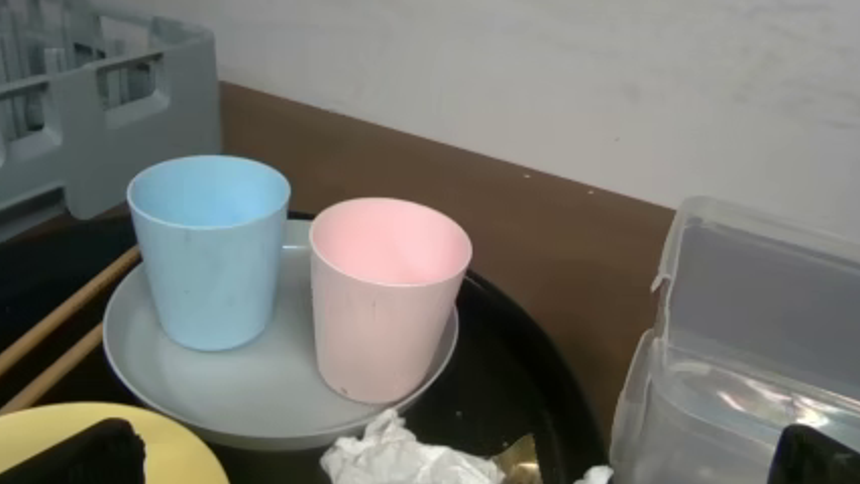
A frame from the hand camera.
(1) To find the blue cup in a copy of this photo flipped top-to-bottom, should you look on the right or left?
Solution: left
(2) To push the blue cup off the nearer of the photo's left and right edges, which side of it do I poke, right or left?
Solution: right
